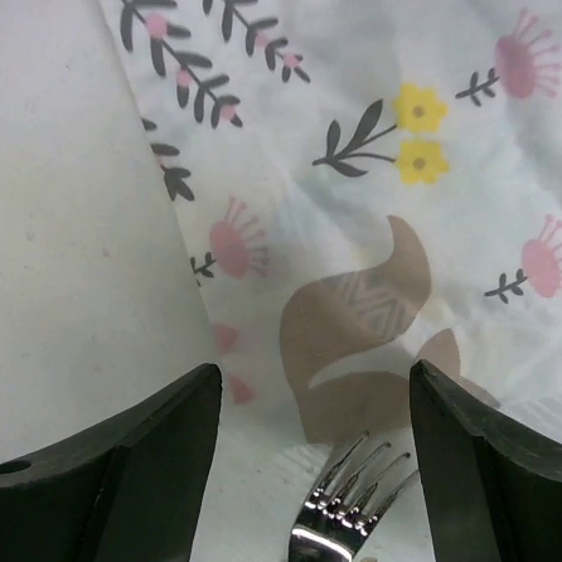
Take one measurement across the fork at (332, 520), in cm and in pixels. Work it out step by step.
Physical size ≈ 2.5 cm
Opposite edges: (305, 500), (362, 544)
Apparent size = √((362 - 305)² + (544 - 500)²) = 72 px
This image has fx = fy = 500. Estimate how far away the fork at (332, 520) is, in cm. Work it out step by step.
Distance from the camera = focal length × physical size / apparent size = 500 × 2.5 / 72 = 17.4 cm
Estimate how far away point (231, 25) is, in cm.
14.4
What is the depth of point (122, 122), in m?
0.153
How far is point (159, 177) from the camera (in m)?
0.155
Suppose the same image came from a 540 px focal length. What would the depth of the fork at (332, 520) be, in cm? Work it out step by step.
Distance from the camera = focal length × physical size / apparent size = 540 × 2.5 / 72 = 18.8 cm
